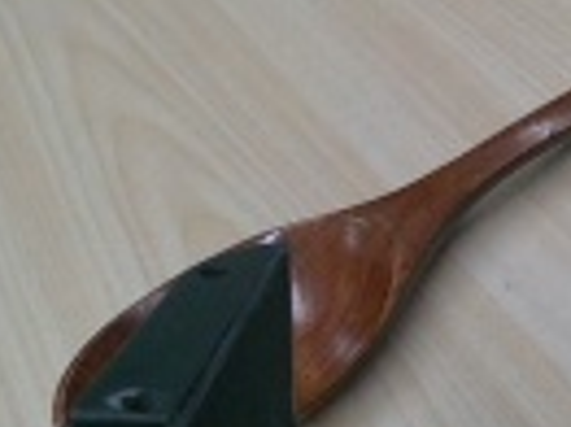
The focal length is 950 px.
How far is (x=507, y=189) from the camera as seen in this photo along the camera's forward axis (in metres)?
0.184

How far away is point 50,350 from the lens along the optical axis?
20.9 centimetres

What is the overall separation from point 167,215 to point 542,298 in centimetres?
8.9

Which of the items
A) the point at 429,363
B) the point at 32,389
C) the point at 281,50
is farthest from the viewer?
the point at 281,50

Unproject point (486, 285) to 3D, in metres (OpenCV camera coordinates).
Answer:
(0.037, 0.013, 0.173)

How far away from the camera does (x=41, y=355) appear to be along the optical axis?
0.685ft

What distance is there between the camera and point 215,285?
94 millimetres

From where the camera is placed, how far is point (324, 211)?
0.200m

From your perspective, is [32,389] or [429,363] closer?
[429,363]

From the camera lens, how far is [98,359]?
181 millimetres

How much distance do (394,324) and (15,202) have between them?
10.8 cm

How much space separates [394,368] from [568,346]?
0.105ft

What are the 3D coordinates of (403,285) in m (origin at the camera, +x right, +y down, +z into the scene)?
(0.022, 0.013, 0.171)

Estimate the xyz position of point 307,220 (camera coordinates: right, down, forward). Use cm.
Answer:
(0.5, 0.1, 18.7)

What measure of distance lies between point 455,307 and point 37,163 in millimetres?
121

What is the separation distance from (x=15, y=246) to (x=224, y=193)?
2.07 inches

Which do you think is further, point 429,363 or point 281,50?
point 281,50

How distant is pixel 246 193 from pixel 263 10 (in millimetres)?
60

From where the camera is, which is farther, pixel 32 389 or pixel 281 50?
pixel 281 50

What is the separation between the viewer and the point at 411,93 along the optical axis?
0.210 meters

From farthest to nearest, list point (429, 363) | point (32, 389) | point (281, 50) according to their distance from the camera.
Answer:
point (281, 50) > point (32, 389) > point (429, 363)

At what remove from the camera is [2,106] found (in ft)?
0.877

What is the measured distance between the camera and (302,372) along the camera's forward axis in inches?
6.70
